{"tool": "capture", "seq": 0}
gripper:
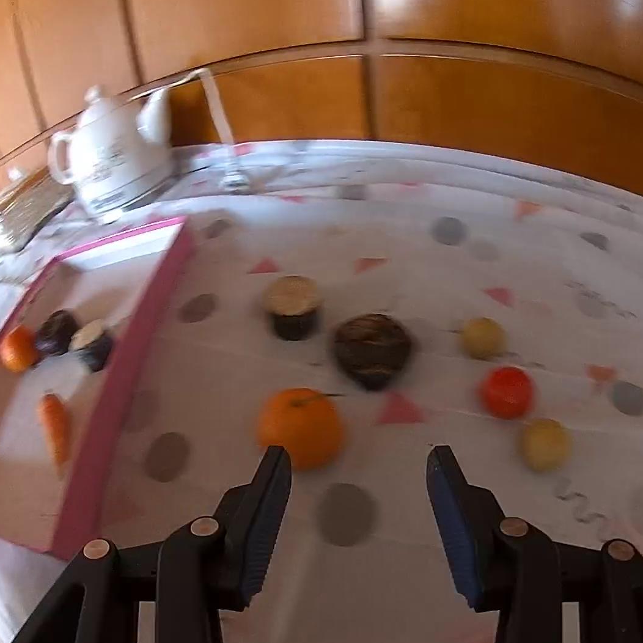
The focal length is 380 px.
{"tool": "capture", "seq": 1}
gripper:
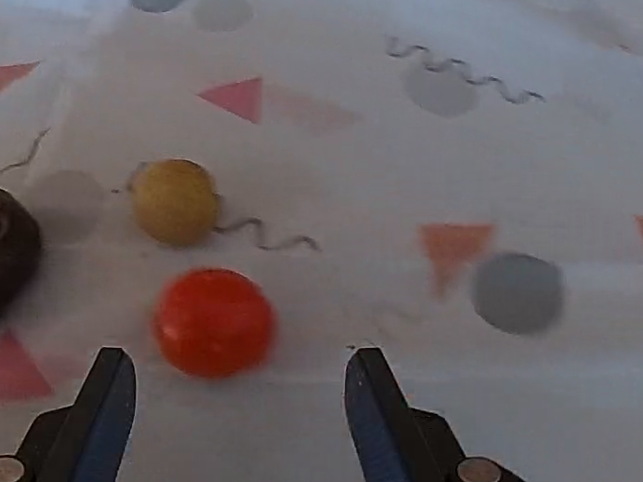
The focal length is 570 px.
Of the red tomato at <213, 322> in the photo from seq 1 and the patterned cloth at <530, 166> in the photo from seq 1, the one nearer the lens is the red tomato.
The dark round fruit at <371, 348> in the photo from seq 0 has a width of 4.4 cm.
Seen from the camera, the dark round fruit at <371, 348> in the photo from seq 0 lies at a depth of 20.1 cm.
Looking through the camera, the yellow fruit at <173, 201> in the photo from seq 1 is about 16.3 cm away.
